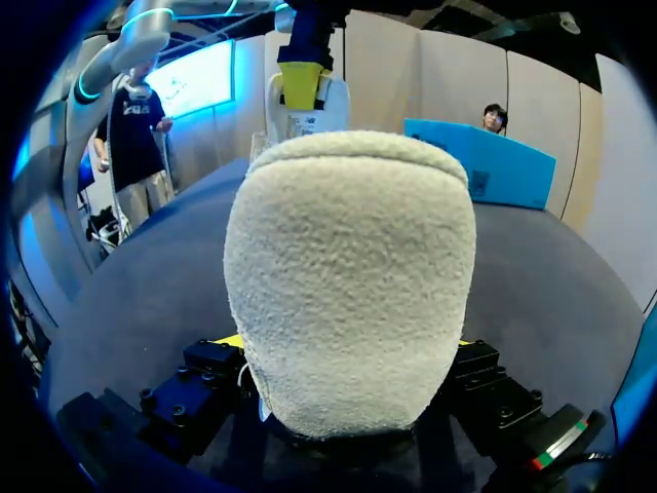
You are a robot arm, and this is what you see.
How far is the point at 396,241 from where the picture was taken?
2 inches
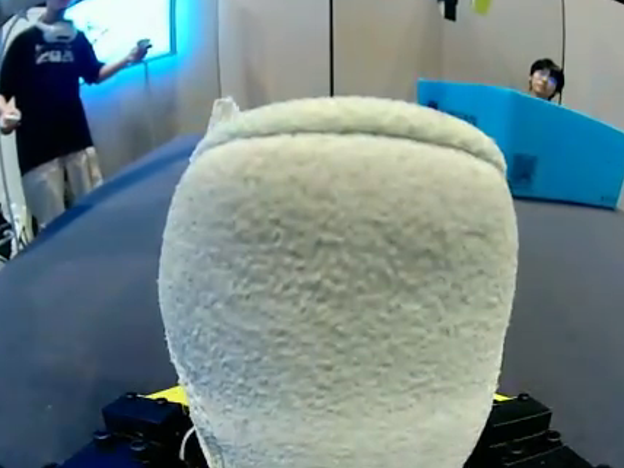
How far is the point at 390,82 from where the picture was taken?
59 inches
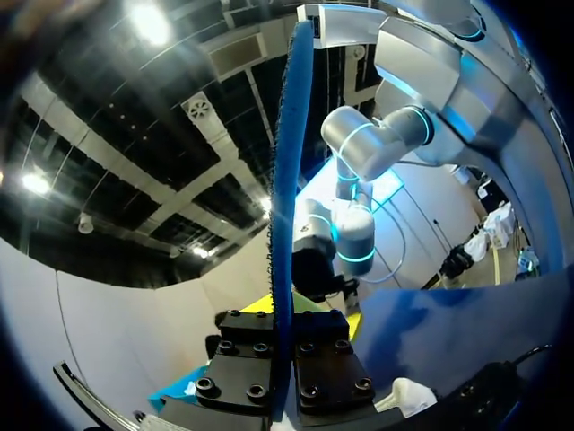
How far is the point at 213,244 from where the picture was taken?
265 inches
